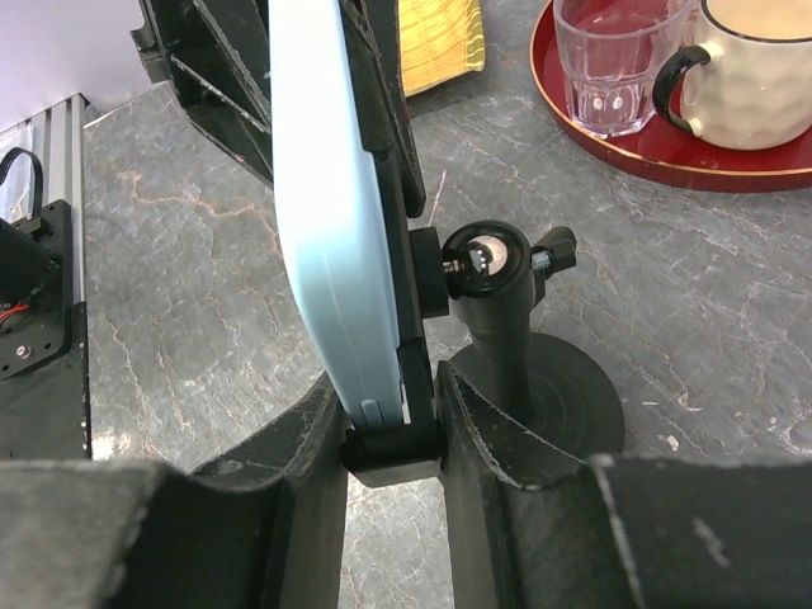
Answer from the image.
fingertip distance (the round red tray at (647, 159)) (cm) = 26.7
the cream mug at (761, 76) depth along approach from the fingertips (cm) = 20.1
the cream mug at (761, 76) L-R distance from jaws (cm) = right: 20.9
